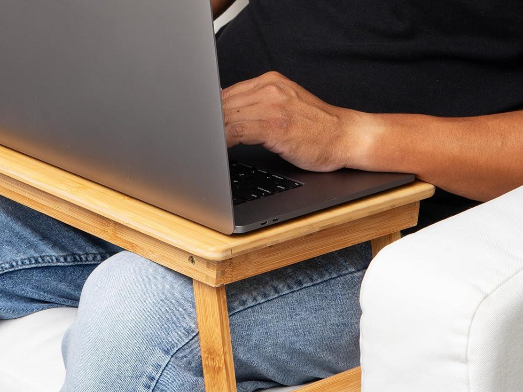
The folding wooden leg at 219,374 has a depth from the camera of 1.26 metres.
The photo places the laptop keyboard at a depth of 1.31 metres.
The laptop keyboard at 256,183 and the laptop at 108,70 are 0.17 metres apart.
